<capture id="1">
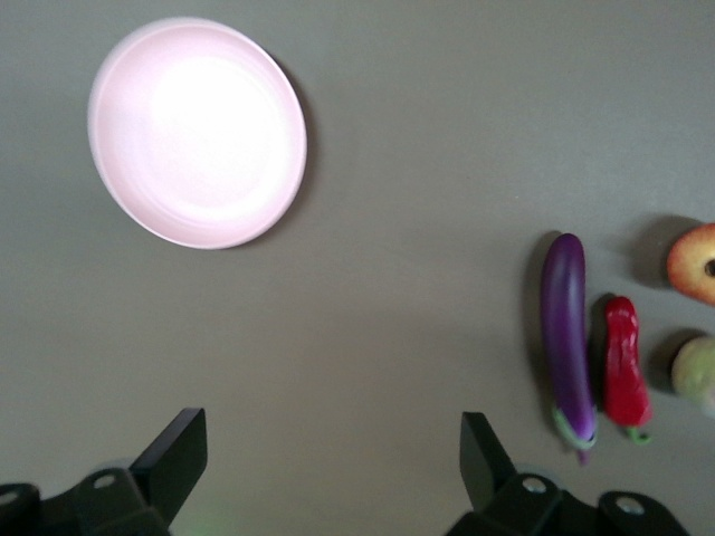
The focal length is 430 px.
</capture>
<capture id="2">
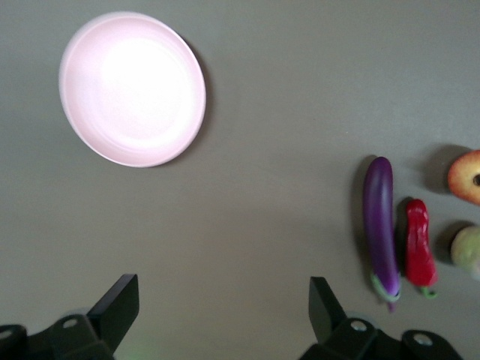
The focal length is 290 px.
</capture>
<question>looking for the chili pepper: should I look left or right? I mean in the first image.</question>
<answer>right</answer>
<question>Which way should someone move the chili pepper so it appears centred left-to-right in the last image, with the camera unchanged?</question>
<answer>left</answer>
